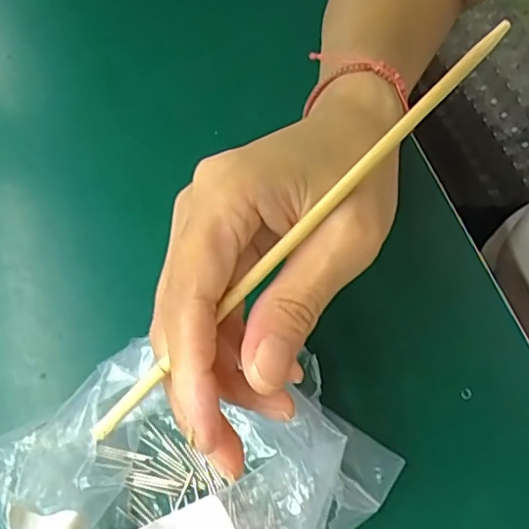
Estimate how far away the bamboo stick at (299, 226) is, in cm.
19.2
